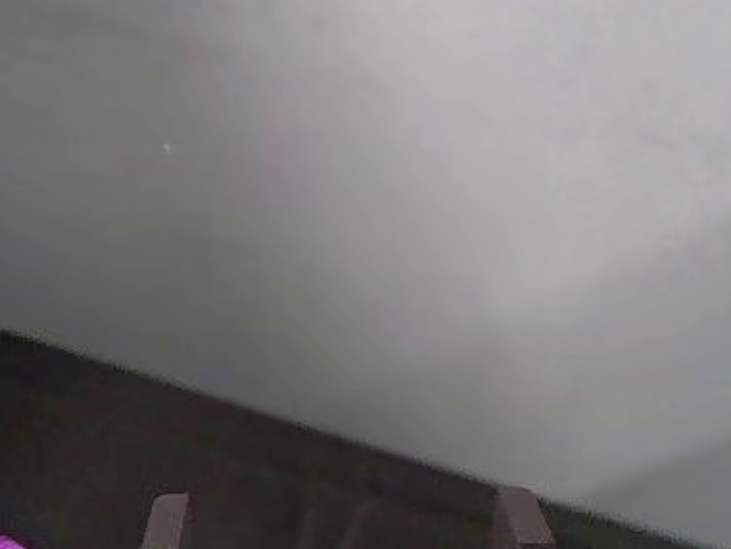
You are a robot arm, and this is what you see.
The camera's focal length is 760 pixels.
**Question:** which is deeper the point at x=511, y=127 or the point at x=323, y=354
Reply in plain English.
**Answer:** I think the point at x=323, y=354.

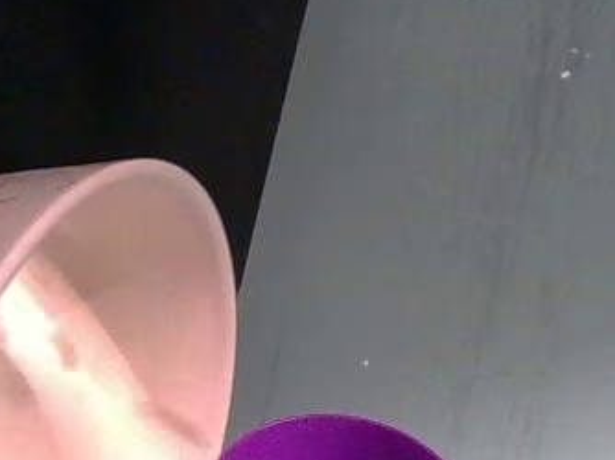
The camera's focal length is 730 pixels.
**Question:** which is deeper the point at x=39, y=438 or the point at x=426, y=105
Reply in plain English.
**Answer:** I think the point at x=426, y=105.

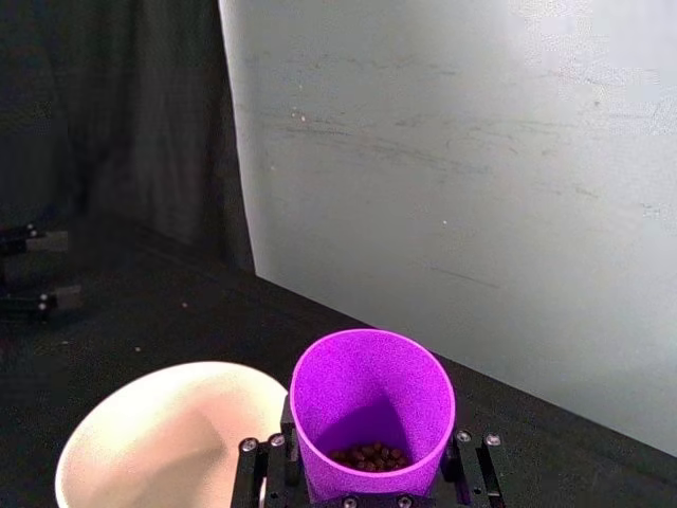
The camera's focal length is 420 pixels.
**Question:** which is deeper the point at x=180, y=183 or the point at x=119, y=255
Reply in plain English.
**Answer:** I think the point at x=180, y=183.

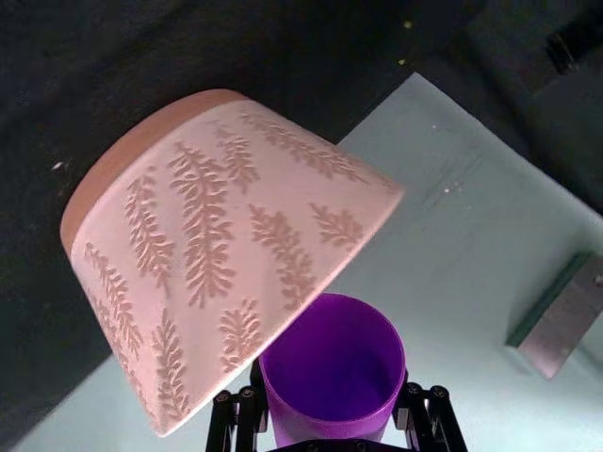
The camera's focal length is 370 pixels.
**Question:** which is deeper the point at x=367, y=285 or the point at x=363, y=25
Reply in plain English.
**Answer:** I think the point at x=367, y=285.

